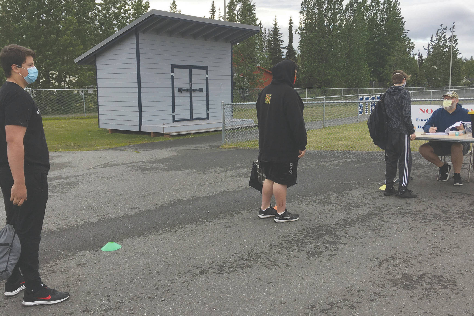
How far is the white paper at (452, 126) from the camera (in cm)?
657.0
